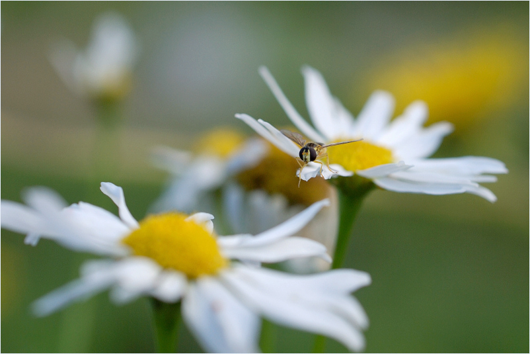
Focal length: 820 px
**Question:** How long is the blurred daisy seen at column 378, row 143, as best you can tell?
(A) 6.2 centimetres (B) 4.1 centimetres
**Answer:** B

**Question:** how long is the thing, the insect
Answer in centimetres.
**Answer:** 1.1 centimetres.

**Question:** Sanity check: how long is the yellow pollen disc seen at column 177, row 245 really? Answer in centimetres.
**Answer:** 1.1 centimetres.

